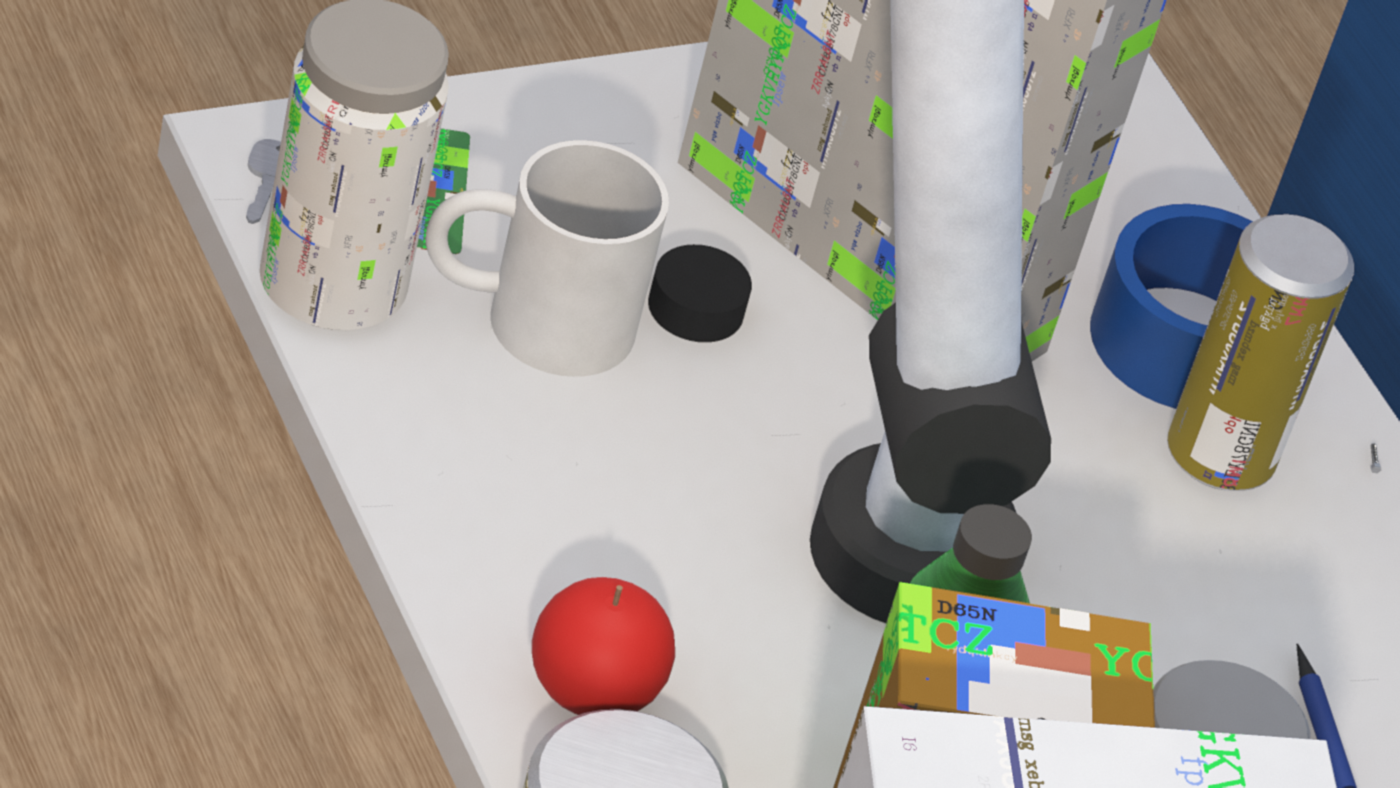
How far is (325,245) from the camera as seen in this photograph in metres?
2.067

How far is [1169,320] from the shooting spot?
2.151m

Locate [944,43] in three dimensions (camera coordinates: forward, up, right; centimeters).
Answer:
(181.9, 13.8, 9.6)

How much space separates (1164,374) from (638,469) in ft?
0.864

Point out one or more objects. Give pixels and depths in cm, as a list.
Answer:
- can (1260, 352): 208.1 cm
- cap (699, 293): 214.5 cm

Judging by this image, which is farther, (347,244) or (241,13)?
(241,13)

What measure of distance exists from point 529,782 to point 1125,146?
57.4cm

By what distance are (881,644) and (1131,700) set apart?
108 mm

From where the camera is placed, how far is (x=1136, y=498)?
213.2 cm

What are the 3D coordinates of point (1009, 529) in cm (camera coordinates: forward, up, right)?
(188.1, -5.5, 12.6)

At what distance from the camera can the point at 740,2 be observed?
7.067ft

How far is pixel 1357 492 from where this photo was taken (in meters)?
2.163

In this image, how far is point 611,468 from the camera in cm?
208.1

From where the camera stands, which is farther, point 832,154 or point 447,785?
point 447,785

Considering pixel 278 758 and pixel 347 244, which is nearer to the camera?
pixel 347 244

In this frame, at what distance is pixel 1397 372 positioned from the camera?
2516 millimetres

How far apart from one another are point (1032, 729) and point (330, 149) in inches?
18.61

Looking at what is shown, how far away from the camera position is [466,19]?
10.606 feet
